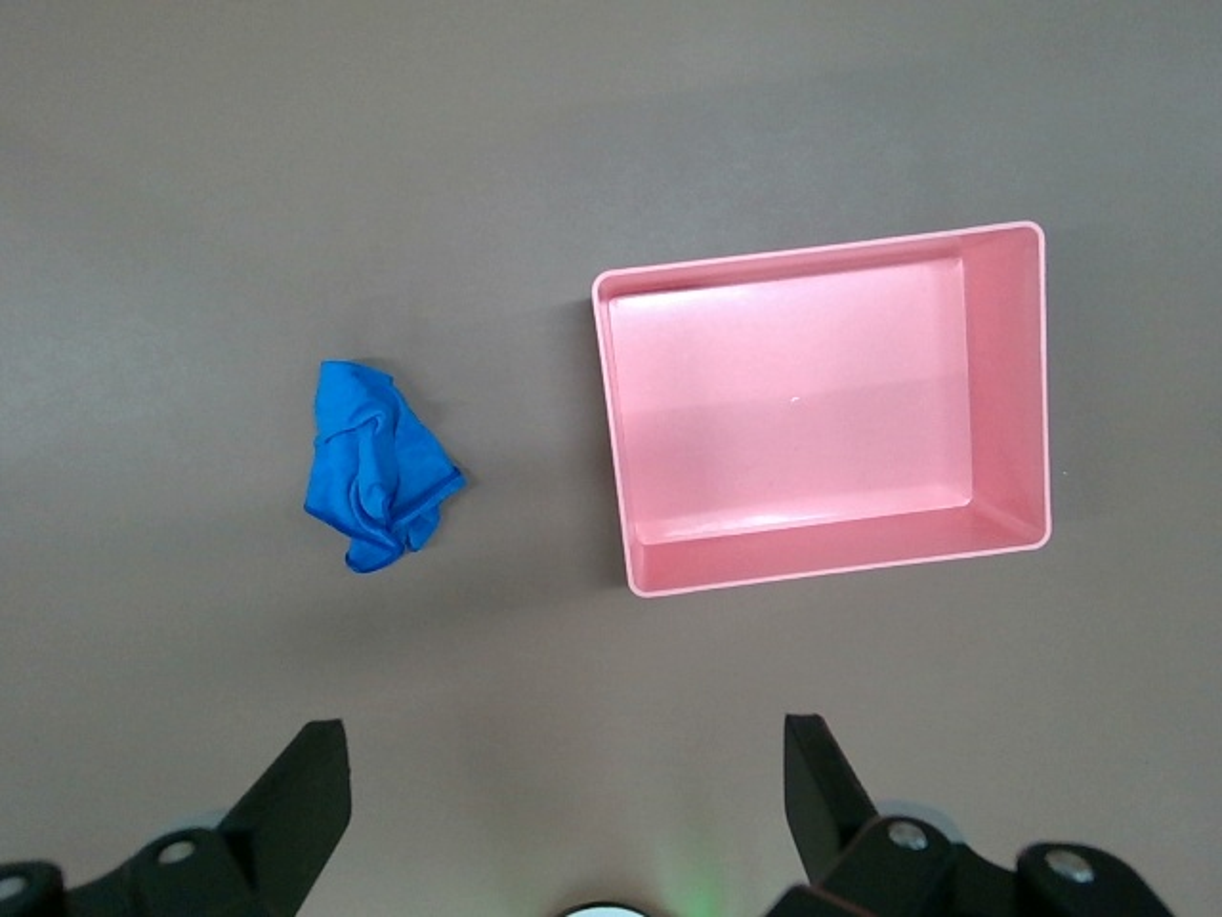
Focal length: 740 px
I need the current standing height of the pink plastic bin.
7.1 cm
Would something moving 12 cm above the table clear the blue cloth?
yes
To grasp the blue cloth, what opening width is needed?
11.1 cm
